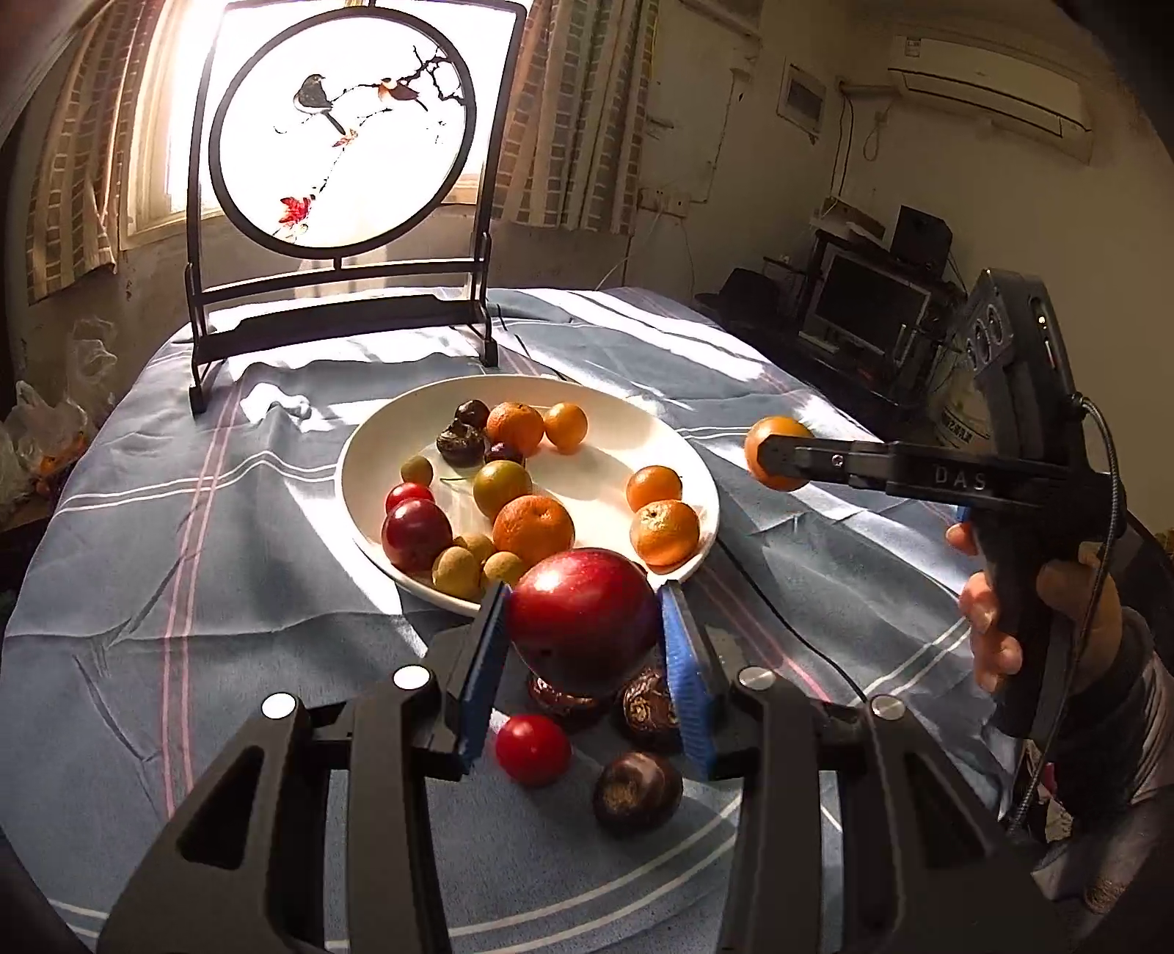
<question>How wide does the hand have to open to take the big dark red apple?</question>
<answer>approximately 39 mm</answer>
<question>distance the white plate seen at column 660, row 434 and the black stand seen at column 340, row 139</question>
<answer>approximately 449 mm</answer>
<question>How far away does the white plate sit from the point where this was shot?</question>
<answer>approximately 368 mm</answer>
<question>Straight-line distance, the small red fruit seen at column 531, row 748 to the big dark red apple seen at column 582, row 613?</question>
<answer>approximately 92 mm</answer>
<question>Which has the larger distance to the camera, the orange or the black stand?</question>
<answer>the black stand</answer>
